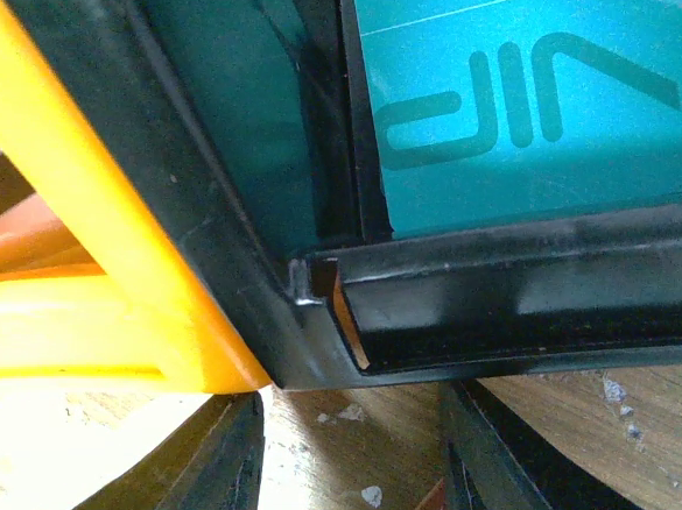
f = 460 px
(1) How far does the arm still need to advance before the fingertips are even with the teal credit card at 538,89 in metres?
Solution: 0.017 m
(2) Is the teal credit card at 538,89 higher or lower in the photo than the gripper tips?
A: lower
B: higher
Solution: B
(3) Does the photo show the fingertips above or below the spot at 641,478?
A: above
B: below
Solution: A
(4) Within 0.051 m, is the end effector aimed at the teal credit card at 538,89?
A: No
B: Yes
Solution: A
